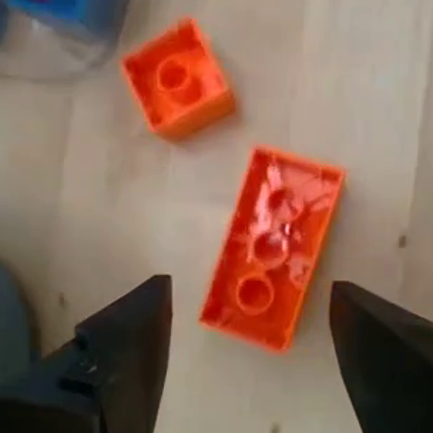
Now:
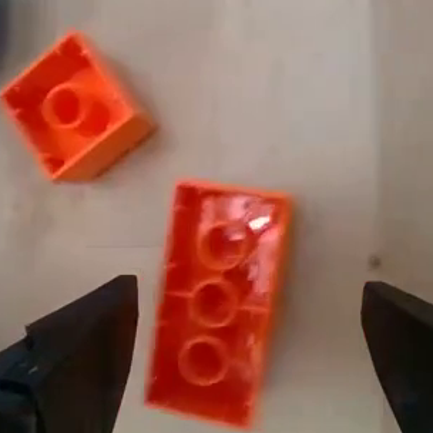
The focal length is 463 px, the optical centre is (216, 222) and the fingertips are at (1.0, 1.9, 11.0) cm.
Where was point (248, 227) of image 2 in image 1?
[306, 193]
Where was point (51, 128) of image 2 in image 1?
[156, 92]
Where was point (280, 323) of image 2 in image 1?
[320, 274]
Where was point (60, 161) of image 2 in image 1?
[159, 119]
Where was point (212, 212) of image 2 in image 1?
[280, 177]
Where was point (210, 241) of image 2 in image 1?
[273, 200]
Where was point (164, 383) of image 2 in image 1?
[219, 307]
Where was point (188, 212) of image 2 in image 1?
[260, 173]
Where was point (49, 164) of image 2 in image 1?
[150, 120]
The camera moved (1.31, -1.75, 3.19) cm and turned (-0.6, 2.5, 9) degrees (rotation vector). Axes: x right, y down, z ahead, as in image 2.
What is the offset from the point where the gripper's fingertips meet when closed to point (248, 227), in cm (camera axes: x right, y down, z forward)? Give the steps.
Match in image 1: (306, 193)
Lens distortion: small
Without the rotation = (306, 193) rotated by (0.6, -2.5, -9) degrees = (279, 176)
Disparity in y = 176 - 227 = -51 px
Pixels from centre = 176 - 222 = -46 px
Depth = (focal length × move down - pixels from centre × move ahead) / disparity = (463 × (-1.75) - (-46) × 3.19) / (-51) = (-810.25 - (-146.74)) / (-51) = -663.51 / (-51) = 13.0 cm
Right of the camera = (x - centre x) × depth / focal length = (248 - 216) × 13.0 / 463 = 0.9 cm
Down from the camera = (y - centre y) × depth / focal length = (227 - 222) × 13.0 / 463 = 0.1 cm
From the fingertips = (right, down, depth) - fingertips = (0.9, 0.1, 13.0) - (1.0, 1.9, 11.0) = (-0.1, -1.8, 2.0) cm
Between the fingers? no
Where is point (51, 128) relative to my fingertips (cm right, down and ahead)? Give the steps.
Match in image 1: (156, 92)
Lens distortion: small
Without the rotation = (156, 92) rotated by (0.6, -2.5, -9) degrees = (115, 98)
Disparity in x = 115 - 51 = 64 px
Pixels from centre = 115 - 216 = -101 px
Depth = (focal length × move right - pixels from centre × move ahead) / disparity = (463 × 1.31 - (-101) × 3.19) / 64 = (606.53 - (-322.19)) / 64 = 928.72 / 64 = 14.5 cm
Right of the camera = (x - centre x) × depth / focal length = (51 - 216) × 14.5 / 463 = -5.2 cm
Down from the camera = (y - centre y) × depth / focal length = (128 - 222) × 14.5 / 463 = -2.9 cm
From the fingertips = (right, down, depth) - fingertips = (-5.2, -2.9, 14.5) - (1.0, 1.9, 11.0) = (-6.2, -4.8, 3.5) cm
Between the fingers? no
